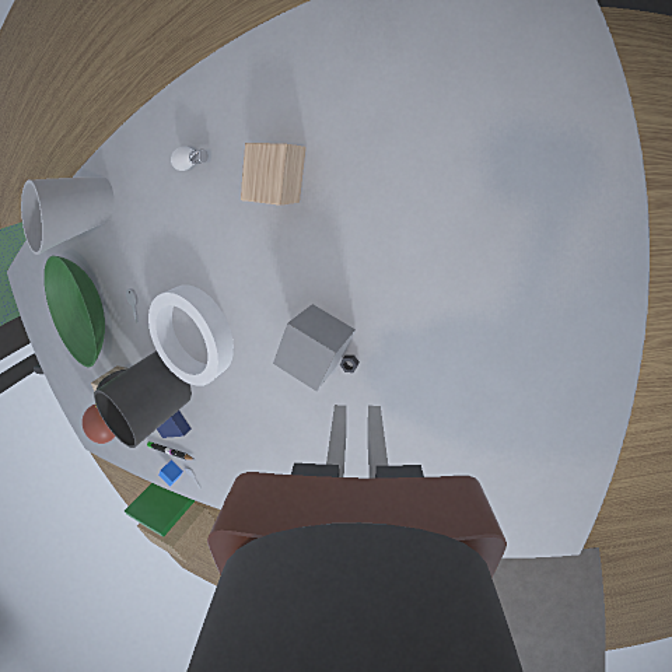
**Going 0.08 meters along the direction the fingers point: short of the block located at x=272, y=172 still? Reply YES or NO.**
NO.

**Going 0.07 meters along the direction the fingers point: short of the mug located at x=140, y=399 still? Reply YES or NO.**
YES.

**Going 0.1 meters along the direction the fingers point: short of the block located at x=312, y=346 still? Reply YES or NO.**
NO.

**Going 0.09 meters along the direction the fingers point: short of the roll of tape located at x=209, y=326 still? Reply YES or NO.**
YES.

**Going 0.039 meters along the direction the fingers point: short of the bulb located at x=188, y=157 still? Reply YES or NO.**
YES.

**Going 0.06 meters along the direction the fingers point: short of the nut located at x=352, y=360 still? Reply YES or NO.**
YES.

